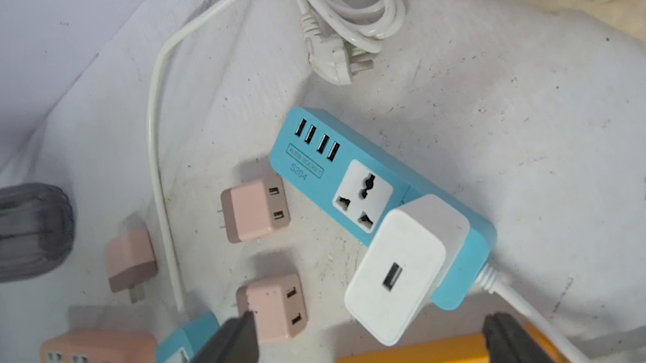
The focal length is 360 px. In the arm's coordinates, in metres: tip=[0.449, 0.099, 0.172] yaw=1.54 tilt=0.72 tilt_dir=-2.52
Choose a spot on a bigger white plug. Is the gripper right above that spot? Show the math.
Bigger white plug: pixel (423, 232)
Where the gripper would land: (443, 269)
Offset right in the picture ≈ -0.008 m
Offset up in the picture ≈ 0.014 m
Picture right, in the arm's axes = (cos(yaw), sin(yaw)) = (cos(1.54), sin(1.54)) = (0.031, 1.000)
Picture up, in the arm's axes = (-sin(yaw), cos(yaw)) = (-1.000, 0.031)
Move = offset right × picture right + offset up × picture up = -0.008 × (0.031, 1.000) + 0.014 × (-1.000, 0.031) = (-0.014, -0.008) m
Goal = tip + move = (0.449, 0.099) + (-0.014, -0.008) = (0.435, 0.091) m
Distance to move = √((-0.014)² + (-0.008)²) = 0.016 m
Lined up (within 0.02 m)? 0.016 < 0.02, so yes
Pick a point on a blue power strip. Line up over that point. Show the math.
Blue power strip: pixel (326, 159)
Where the gripper would land: (443, 269)
Offset right in the picture ≈ -0.095 m
Offset up in the picture ≈ 0.044 m
Picture right, in the arm's axes = (cos(yaw), sin(yaw)) = (cos(1.54), sin(1.54)) = (0.031, 1.000)
Picture up, in the arm's axes = (-sin(yaw), cos(yaw)) = (-1.000, 0.031)
Move = offset right × picture right + offset up × picture up = -0.095 × (0.031, 1.000) + 0.044 × (-1.000, 0.031) = (-0.047, -0.094) m
Goal = tip + move = (0.449, 0.099) + (-0.047, -0.094) = (0.402, 0.005) m
Distance to move = √((-0.047)² + (-0.094)²) = 0.105 m
Lined up before the move (within 0.02 m)? 0.105 ≥ 0.02, so no
